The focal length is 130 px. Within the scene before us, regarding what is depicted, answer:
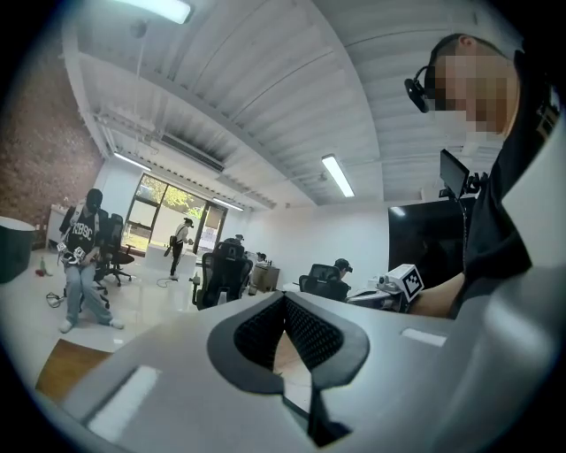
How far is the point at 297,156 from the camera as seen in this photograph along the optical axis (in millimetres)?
2316

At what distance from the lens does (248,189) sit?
405.1 centimetres

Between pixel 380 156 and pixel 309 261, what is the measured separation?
9.353 ft

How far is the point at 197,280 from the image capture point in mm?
1466

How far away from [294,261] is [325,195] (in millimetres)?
2024

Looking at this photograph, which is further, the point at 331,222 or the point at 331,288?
the point at 331,222

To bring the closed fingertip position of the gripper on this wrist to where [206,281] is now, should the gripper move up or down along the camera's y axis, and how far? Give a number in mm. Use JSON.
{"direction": "down", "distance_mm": 538}

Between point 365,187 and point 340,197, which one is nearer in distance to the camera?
point 365,187

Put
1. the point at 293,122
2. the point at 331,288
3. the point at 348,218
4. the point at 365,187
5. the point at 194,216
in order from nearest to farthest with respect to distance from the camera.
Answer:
the point at 331,288, the point at 293,122, the point at 365,187, the point at 348,218, the point at 194,216

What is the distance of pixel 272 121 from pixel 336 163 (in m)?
1.127

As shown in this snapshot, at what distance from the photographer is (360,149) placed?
5.811ft

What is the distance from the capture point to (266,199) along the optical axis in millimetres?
4591

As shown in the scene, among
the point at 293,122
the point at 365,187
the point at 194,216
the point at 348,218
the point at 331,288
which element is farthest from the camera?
the point at 194,216

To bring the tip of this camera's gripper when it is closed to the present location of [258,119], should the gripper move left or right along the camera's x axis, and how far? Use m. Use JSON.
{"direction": "left", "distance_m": 0.377}

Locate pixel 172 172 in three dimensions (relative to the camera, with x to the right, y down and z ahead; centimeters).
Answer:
(-371.4, -178.5, 357.4)

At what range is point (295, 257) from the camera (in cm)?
375.2

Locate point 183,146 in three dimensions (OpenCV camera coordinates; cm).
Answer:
(-198.0, -156.4, 206.3)

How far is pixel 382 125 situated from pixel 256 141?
196.8 centimetres

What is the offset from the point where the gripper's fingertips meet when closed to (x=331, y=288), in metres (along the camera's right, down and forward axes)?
(0.511, 0.639, 1.208)

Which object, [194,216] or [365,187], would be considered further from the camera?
[194,216]

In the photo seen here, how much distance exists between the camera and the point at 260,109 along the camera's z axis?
1516 millimetres

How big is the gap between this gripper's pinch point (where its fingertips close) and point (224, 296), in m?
1.391

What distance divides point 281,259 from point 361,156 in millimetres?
3333

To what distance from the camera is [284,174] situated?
8.674ft

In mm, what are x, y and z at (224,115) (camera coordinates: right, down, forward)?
(-938, -1746, 1670)

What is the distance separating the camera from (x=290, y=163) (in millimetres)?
2575

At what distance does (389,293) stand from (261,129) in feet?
8.011
